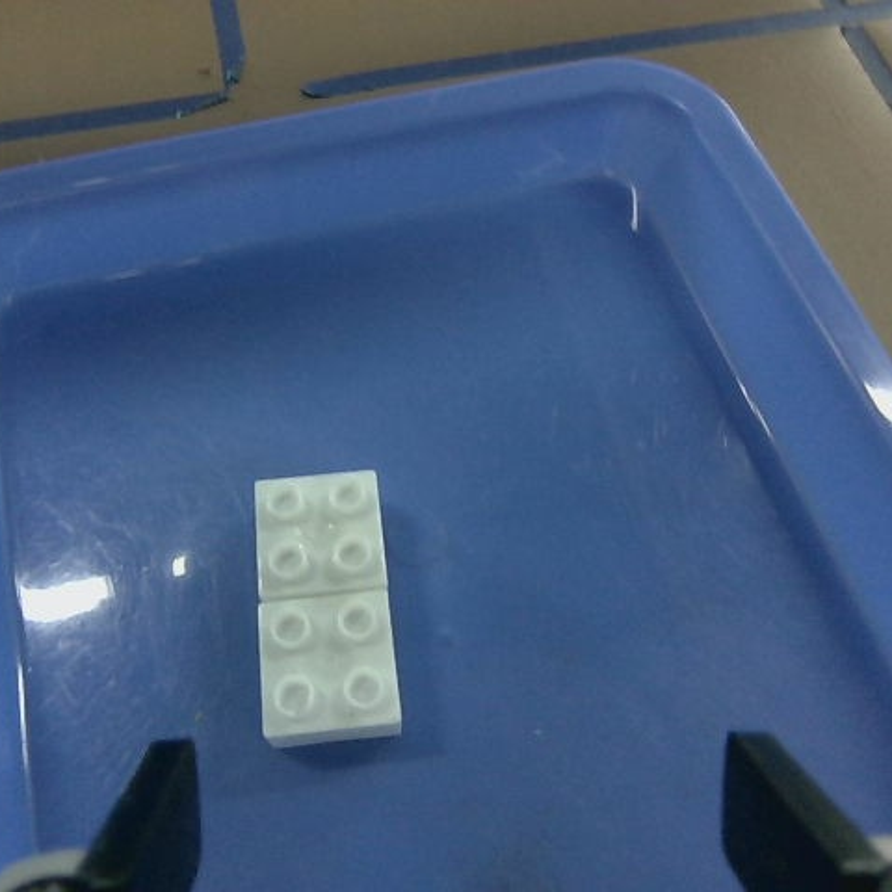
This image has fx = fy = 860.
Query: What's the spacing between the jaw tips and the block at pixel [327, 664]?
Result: Around 5.6 centimeters to the block at pixel [327, 664].
